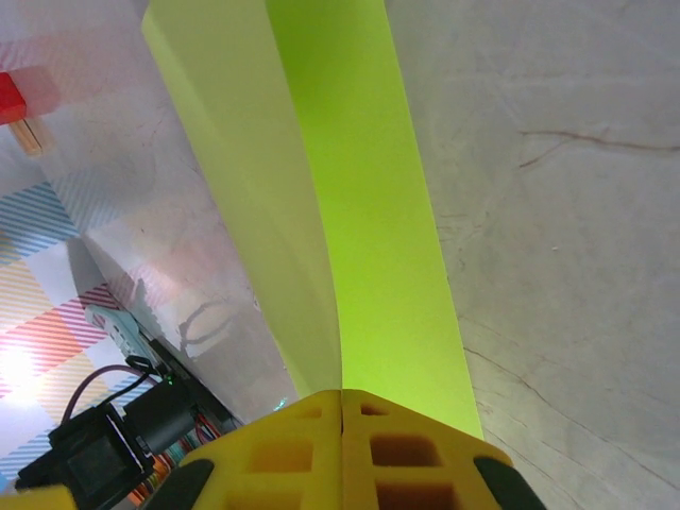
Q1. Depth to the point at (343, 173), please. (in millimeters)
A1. Depth: 87mm.

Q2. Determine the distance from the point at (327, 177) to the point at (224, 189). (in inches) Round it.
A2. Best guess: 3in.

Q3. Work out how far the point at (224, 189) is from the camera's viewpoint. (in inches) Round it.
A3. Estimated at 6in.

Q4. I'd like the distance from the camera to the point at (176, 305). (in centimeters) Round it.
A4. About 31cm.

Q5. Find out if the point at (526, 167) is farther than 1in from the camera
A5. Yes

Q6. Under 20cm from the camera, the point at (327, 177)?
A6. Yes

